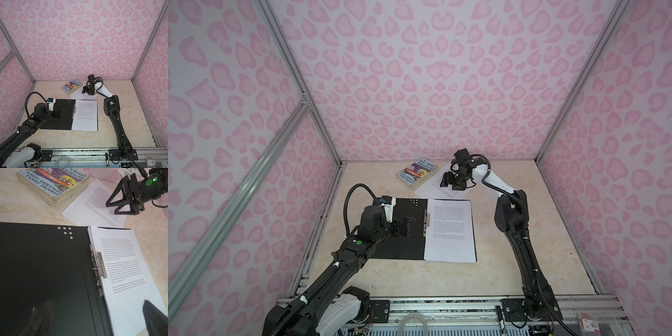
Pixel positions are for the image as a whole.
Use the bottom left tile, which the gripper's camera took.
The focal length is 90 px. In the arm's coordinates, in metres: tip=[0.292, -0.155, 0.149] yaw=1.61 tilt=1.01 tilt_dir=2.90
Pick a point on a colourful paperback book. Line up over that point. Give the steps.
Colourful paperback book: at (53, 183)
Going straight down, the gripper lands at: (69, 306)
Error right in the image ≈ -0.095 m
Error up in the image ≈ 0.310 m
Image right, in the arm's axes = (cos(yaw), sin(yaw)) = (cos(1.61), sin(1.61)) = (-0.039, 0.999)
Image up, in the arm's axes = (-sin(yaw), cos(yaw)) = (-0.999, -0.039)
Move = error right · image right + error up · image up = -0.095 · (-0.039, 0.999) + 0.310 · (-0.999, -0.039) = (-0.306, -0.107) m
New position = tip + move = (0.292, -0.155) + (-0.306, -0.107) = (-0.014, -0.262) m
Distance to move = √((-0.306)² + (-0.107)²) = 0.324 m
Lined up before moving (within 0.02 m)? 0.324 ≥ 0.02, so no
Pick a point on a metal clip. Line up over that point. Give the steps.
Metal clip: at (101, 267)
Going straight down, the gripper lands at: (69, 306)
Error right in the image ≈ 0.067 m
Error up in the image ≈ 0.086 m
Image right, in the arm's axes = (cos(yaw), sin(yaw)) = (cos(1.61), sin(1.61)) = (-0.039, 0.999)
Image up, in the arm's axes = (-sin(yaw), cos(yaw)) = (-0.999, -0.039)
Move = error right · image right + error up · image up = 0.067 · (-0.039, 0.999) + 0.086 · (-0.999, -0.039) = (-0.089, 0.064) m
New position = tip + move = (0.292, -0.155) + (-0.089, 0.064) = (0.203, -0.091) m
Distance to move = √((-0.089)² + 0.064²) = 0.110 m
Lined up before moving (within 0.02 m)? 0.110 ≥ 0.02, so no
